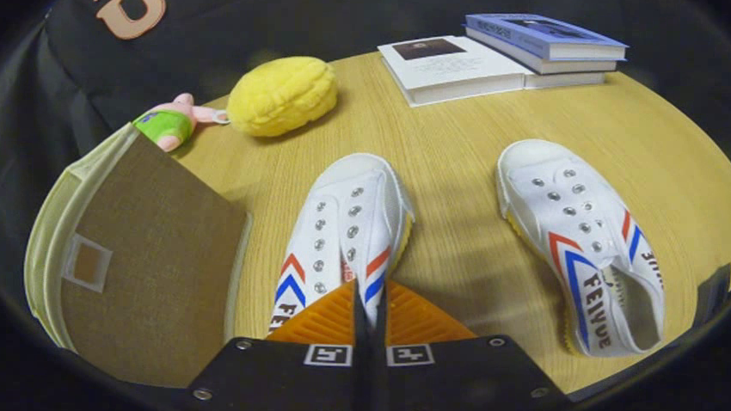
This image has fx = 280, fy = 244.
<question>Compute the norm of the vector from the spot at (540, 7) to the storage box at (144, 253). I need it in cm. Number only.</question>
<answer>98.8</answer>
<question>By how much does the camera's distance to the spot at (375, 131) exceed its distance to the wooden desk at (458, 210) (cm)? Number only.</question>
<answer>9.8</answer>
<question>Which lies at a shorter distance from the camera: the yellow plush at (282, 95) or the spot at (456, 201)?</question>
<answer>spot at (456, 201)</answer>
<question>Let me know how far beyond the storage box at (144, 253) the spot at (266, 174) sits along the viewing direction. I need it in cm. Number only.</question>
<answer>18.8</answer>
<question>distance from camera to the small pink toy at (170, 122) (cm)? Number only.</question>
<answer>39.1</answer>
